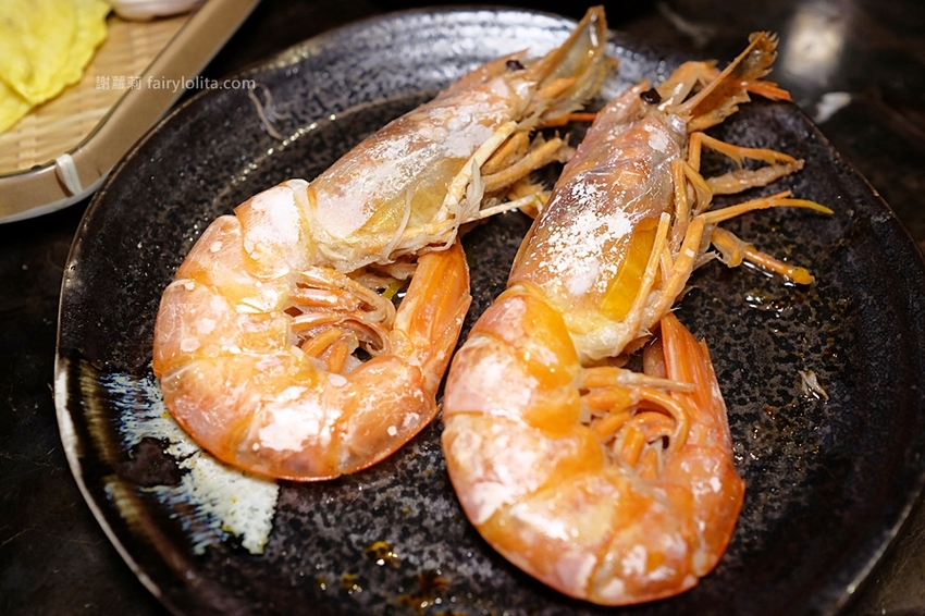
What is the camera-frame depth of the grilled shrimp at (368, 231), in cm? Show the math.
Edges: (154, 331), (617, 64)
True size across the line of sight ≈ 12.9 cm
Size in the image = √((617 - 154)² + (331 - 64)²) = 534 px
Focal length ≈ 900 px
Depth = focal length · true size / size in the image = 900 · 12.9 / 534 = 21.7 cm
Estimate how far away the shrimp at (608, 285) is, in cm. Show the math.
Edges: (763, 32), (590, 602)
True size across the line of sight ≈ 13.7 cm
Size in the image = √((763 - 590)² + (602 - 32)²) = 596 px
Depth = focal length · true size / size in the image = 900 · 13.7 / 596 = 20.7 cm
